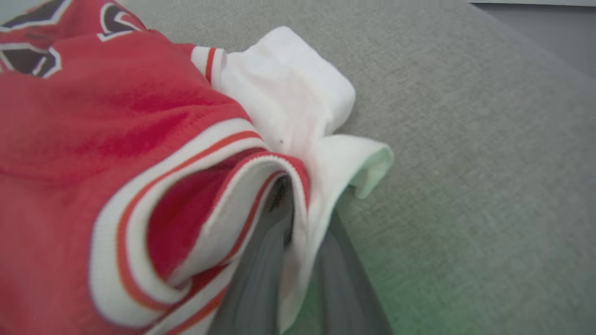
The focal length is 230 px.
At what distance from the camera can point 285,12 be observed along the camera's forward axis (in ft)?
0.618

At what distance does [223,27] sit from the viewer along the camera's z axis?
0.617 feet

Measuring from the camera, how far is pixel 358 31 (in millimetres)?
168

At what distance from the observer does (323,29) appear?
177 millimetres

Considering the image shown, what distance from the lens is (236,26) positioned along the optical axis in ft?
0.609

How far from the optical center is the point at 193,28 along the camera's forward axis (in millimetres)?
195

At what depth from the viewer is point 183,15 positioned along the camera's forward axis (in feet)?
0.690
